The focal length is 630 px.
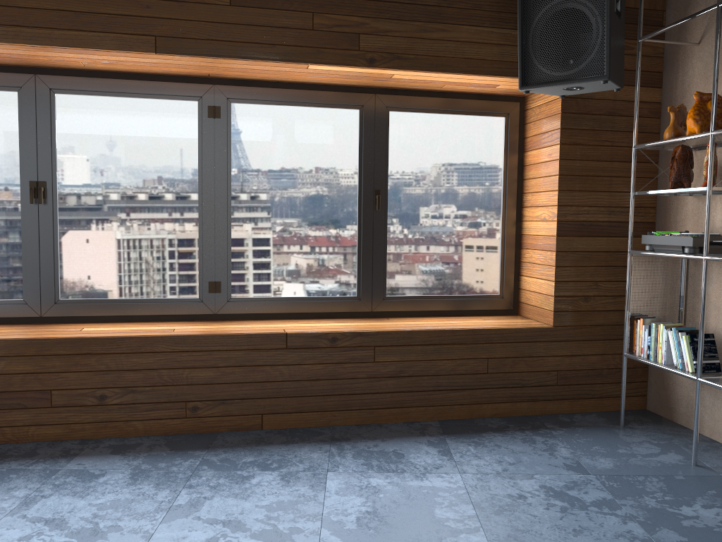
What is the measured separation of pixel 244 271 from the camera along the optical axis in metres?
3.77

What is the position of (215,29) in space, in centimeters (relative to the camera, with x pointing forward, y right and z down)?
(318, -74, -122)

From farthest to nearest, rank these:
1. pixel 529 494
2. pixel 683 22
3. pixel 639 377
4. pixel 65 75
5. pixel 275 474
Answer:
1. pixel 639 377
2. pixel 65 75
3. pixel 683 22
4. pixel 275 474
5. pixel 529 494

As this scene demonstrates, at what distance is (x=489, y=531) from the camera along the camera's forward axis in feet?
7.55

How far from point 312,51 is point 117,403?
2090 millimetres

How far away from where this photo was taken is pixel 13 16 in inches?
118

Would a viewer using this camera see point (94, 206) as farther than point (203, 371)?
Yes

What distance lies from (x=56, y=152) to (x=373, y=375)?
2.17 meters

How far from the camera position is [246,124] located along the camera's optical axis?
371 cm

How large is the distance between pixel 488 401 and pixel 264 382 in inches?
51.4

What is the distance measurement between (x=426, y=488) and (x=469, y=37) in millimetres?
2379

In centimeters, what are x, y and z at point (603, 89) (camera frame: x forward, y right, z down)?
(326, 126, -94)

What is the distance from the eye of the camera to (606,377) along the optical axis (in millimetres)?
3798

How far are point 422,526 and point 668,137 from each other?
2.31 m

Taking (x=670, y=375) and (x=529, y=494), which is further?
(x=670, y=375)

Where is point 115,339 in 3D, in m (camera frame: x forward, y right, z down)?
(3.20, -1.25, 0.36)

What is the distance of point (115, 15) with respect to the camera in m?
3.08

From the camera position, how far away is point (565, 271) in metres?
3.69

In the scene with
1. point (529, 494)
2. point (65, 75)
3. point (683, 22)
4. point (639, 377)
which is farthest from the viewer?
point (639, 377)

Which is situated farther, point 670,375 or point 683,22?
point 670,375

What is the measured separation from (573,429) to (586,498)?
0.91 meters

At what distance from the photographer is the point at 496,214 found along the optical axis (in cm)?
408

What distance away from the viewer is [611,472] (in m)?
2.87
